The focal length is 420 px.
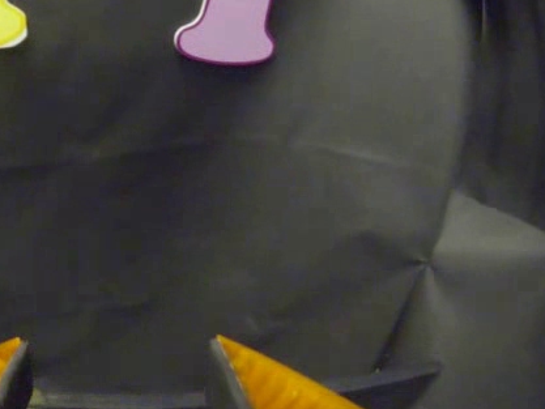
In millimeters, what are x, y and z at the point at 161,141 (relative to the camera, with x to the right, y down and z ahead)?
(-143, -94, 531)

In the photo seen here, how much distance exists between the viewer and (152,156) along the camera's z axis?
536 mm

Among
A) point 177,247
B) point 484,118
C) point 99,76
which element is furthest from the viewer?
point 177,247

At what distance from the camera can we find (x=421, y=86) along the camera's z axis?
0.53m

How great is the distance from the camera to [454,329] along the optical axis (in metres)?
0.59

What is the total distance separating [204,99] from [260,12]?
153 mm

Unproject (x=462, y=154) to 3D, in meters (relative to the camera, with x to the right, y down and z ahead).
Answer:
(0.289, -0.075, 0.575)

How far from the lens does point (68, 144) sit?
1.556 feet

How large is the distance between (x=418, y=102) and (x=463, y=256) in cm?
25.9

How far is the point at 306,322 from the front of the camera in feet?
2.38

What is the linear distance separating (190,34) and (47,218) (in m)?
0.34

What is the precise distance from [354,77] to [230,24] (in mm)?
184

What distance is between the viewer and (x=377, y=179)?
1.943 feet

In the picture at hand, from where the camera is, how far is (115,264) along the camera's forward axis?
60.4cm

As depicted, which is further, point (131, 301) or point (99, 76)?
point (131, 301)

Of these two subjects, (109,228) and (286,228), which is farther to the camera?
(286,228)

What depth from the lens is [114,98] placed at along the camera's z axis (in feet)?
1.54

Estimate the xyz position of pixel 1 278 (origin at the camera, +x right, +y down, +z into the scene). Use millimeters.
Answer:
(-399, 139, 535)

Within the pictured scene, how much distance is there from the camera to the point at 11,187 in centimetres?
46.8

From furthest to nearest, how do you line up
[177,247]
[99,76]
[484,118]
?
1. [177,247]
2. [484,118]
3. [99,76]

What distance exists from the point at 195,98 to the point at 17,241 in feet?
1.11

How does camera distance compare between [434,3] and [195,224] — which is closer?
[434,3]

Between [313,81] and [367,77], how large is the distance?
7.8cm
